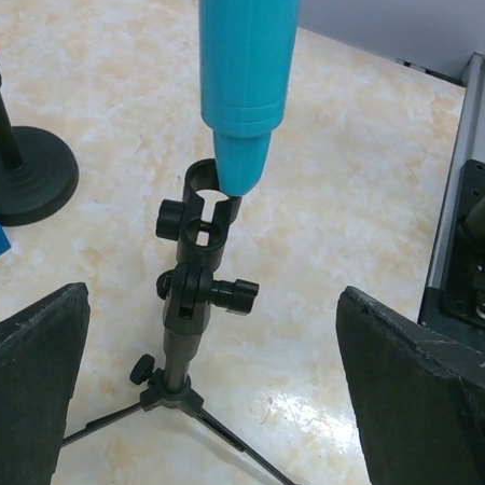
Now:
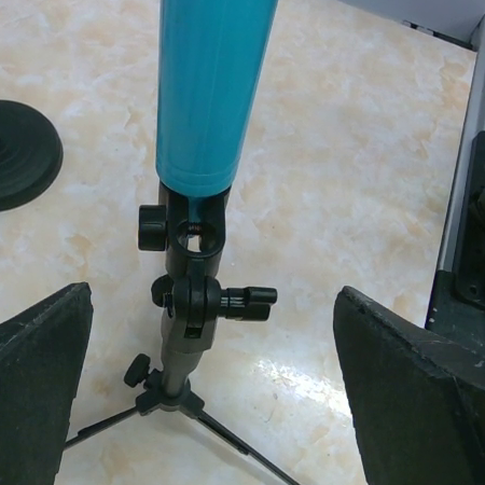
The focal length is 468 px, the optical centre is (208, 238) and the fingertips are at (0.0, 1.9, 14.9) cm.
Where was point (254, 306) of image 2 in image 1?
[239, 296]
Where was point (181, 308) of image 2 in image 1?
[176, 288]
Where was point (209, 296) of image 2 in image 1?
[202, 282]
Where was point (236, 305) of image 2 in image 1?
[225, 294]
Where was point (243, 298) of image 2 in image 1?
[231, 289]
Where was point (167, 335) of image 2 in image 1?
[168, 319]
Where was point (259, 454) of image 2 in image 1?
[254, 451]
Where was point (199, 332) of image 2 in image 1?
[191, 313]
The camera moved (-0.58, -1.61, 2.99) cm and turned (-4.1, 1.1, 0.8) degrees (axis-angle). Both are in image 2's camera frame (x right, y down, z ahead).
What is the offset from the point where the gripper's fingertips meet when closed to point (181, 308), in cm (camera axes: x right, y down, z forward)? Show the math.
Same point in image 1: (176, 288)
Lens distortion: small
Without the rotation = (176, 288) rotated by (4.1, -1.1, -0.8) degrees = (168, 255)
Shift in y = 255 - 308 = -53 px
Pixels from centre = 255 - 238 = 17 px
Depth = (focal length * move down - pixels from centre * move ahead) / shift = (468 * (-1.61) - 17 * 2.99) / (-53) = (-753.48 - 50.83) / (-53) = -804.31 / (-53) = 15.2 cm
Right of the camera = (x - centre x) * depth / focal length = (181 - 208) * 15.2 / 468 = -0.9 cm
Down from the camera = (y - centre y) * depth / focal length = (308 - 238) * 15.2 / 468 = 2.3 cm
From the fingertips = (right, down, depth) - fingertips = (-0.9, 2.3, 15.2) - (0.0, 1.9, 14.9) = (-0.9, 0.4, 0.3) cm
Between the fingers? yes
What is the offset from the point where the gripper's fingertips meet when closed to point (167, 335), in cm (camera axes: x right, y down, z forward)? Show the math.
Same point in image 1: (168, 319)
Lens distortion: small
Without the rotation = (168, 319) rotated by (4.1, -1.1, -0.8) degrees = (160, 286)
Shift in y = 286 - 335 = -49 px
Pixels from centre = 286 - 238 = 48 px
Depth = (focal length * move down - pixels from centre * move ahead) / shift = (468 * (-1.61) - 48 * 2.99) / (-49) = (-753.48 - 143.52) / (-49) = -897 / (-49) = 18.3 cm
Right of the camera = (x - centre x) * depth / focal length = (167 - 208) * 18.3 / 468 = -1.6 cm
Down from the camera = (y - centre y) * depth / focal length = (335 - 238) * 18.3 / 468 = 3.8 cm
From the fingertips = (right, down, depth) - fingertips = (-1.6, 3.8, 18.3) - (0.0, 1.9, 14.9) = (-1.6, 1.9, 3.4) cm
Between the fingers? no
